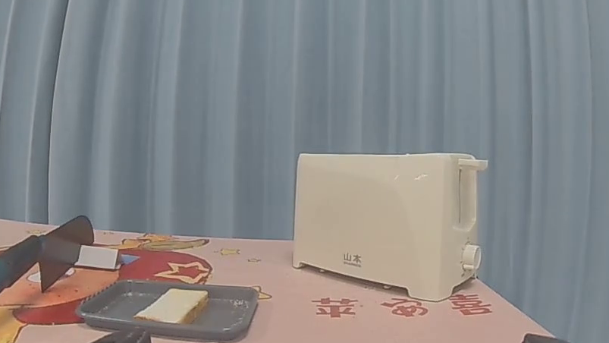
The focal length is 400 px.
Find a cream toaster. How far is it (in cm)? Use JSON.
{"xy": [392, 219], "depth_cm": 44.0}
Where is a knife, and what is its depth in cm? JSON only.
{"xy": [58, 248], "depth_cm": 38.9}
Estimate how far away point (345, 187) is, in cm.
48.3
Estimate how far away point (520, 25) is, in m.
1.274
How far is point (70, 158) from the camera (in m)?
1.164
